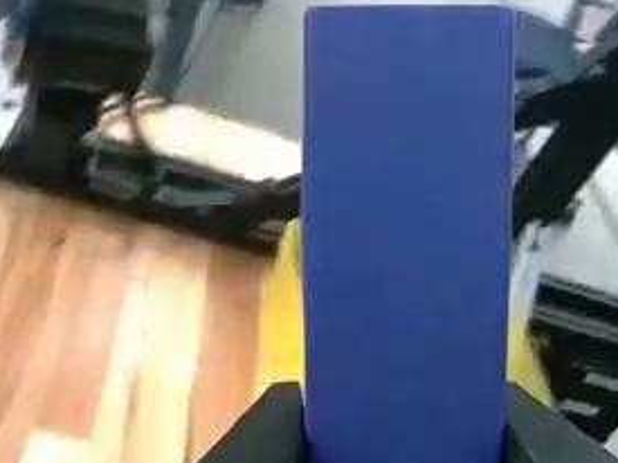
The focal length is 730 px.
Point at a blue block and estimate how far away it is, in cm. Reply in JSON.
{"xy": [410, 64], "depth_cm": 8.6}
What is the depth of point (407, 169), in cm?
8.7
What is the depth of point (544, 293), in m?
0.684
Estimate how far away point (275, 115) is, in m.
2.444
